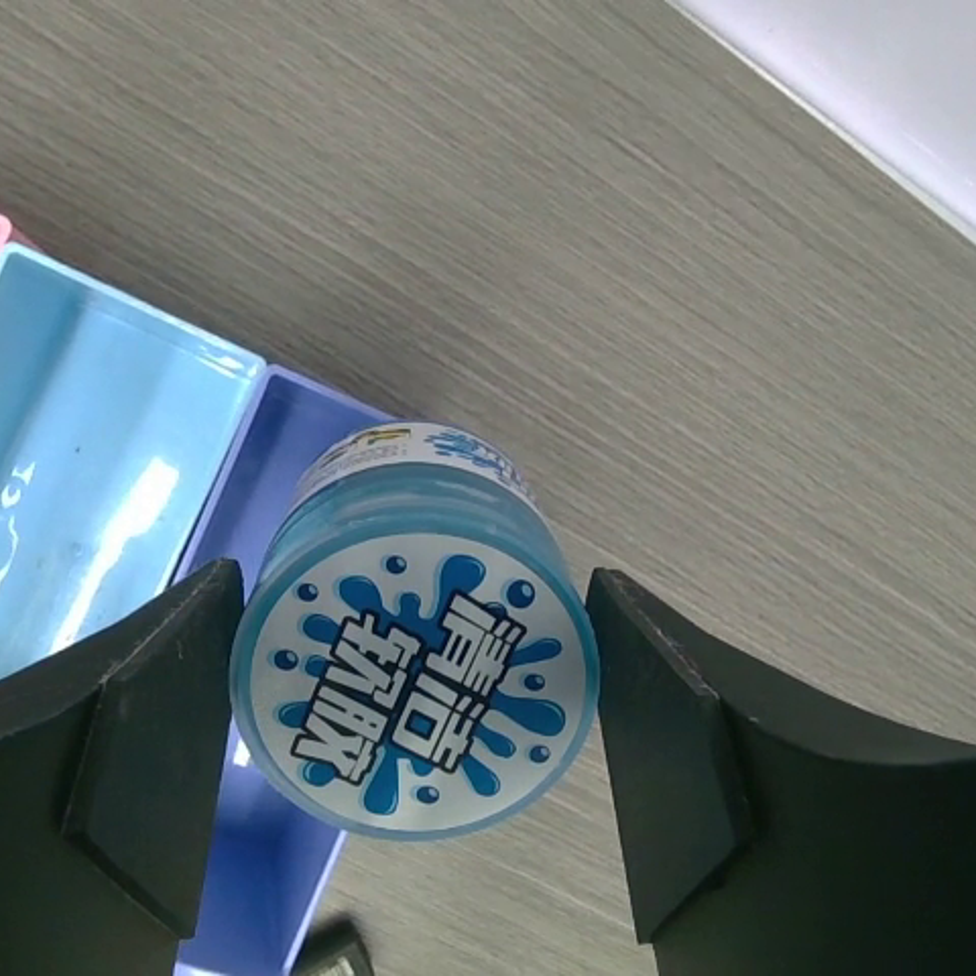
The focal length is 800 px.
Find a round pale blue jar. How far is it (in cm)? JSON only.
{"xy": [415, 655], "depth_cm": 12.9}
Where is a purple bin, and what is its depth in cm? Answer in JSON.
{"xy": [271, 855], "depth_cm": 28.7}
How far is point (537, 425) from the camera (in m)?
0.31
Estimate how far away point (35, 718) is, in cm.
7.4
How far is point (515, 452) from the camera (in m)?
0.31
